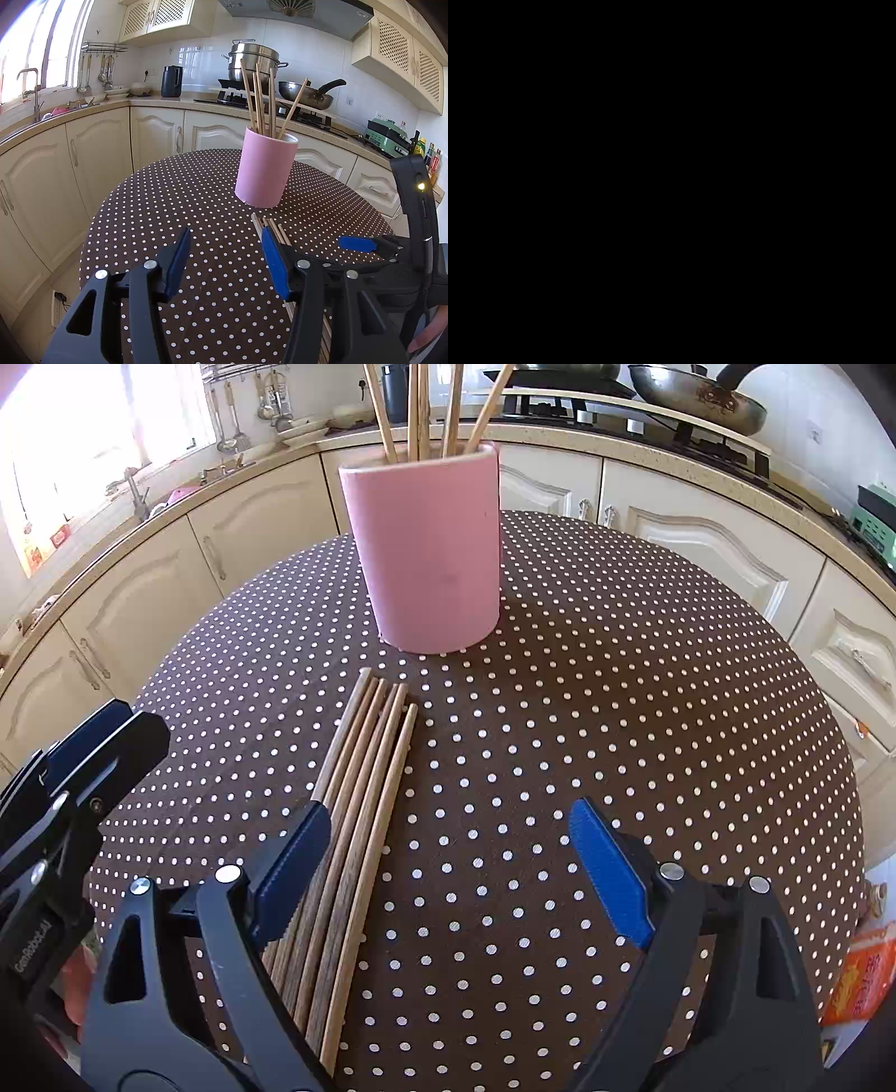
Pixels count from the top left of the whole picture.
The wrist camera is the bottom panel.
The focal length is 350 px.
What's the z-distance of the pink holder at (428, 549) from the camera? I'd estimate 0.152m.
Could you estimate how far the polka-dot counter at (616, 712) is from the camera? Close to 0.165m.
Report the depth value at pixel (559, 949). 0.100m.
